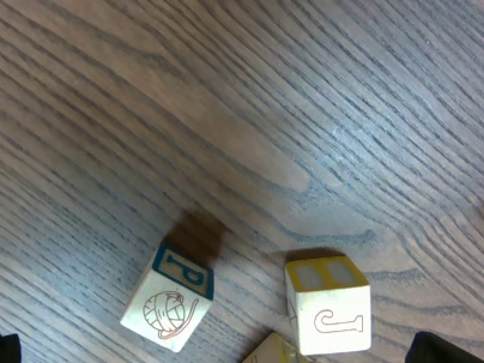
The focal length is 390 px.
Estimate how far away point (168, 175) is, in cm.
17.7
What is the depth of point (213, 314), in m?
0.197
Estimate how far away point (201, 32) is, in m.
0.158
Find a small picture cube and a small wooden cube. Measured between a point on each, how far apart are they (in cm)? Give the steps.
Small picture cube: pixel (169, 303), depth ≈ 16.2 cm
Small wooden cube: pixel (327, 283), depth ≈ 16.1 cm
Offset in the image plane ≈ 6.6 cm
Depth offset = 16.2 - 16.1 = 0.1 cm
Straight-line distance = √(offset in the image plane² + depth offset²) = √(6.6² + 0.1²) = 6.6 cm
